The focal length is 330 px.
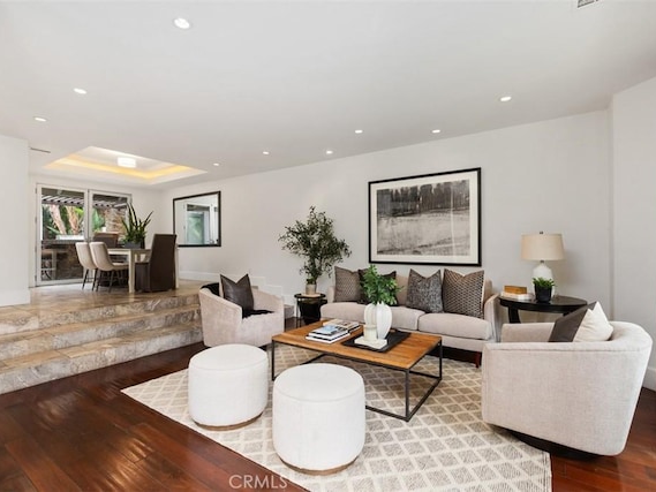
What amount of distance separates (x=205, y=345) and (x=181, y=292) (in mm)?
1938

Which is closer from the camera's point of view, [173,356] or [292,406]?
[292,406]

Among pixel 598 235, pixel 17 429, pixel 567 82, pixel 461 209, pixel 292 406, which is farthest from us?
pixel 461 209

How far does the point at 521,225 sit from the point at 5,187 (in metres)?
6.65

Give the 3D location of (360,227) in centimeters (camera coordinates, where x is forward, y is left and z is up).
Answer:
(536, -52, 30)

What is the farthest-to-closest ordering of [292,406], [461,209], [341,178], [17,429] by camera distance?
1. [341,178]
2. [461,209]
3. [17,429]
4. [292,406]

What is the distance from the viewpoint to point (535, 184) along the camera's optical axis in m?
3.99

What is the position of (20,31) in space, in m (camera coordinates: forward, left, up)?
(2.23, 2.06, 1.43)

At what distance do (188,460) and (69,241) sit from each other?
6900 mm

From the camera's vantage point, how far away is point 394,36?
7.49 ft

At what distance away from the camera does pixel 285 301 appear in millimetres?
6240

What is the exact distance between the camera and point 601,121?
141 inches

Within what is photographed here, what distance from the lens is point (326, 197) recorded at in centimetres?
572

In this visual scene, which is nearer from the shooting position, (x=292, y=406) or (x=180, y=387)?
(x=292, y=406)

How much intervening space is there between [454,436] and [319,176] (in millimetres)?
4433

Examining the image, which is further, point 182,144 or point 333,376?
point 182,144

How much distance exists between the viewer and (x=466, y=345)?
11.4 ft

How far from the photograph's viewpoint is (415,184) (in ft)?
15.7

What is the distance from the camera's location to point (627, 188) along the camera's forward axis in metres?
3.11

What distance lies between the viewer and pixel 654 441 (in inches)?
88.4

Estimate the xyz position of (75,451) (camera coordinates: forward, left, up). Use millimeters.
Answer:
(2141, 1625, -1320)

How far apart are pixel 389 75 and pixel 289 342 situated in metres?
2.47

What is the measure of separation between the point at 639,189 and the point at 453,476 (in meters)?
3.02
